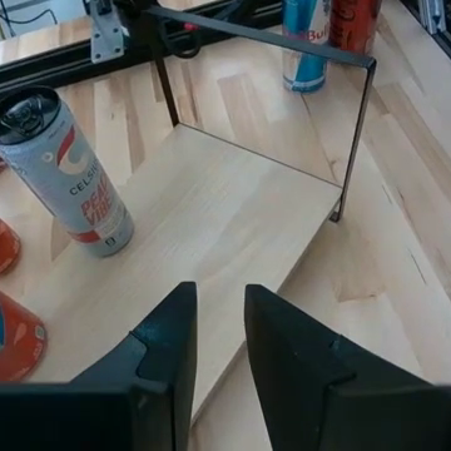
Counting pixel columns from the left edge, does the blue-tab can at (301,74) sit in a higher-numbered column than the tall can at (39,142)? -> yes
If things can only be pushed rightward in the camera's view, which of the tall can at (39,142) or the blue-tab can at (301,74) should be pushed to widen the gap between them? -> the blue-tab can
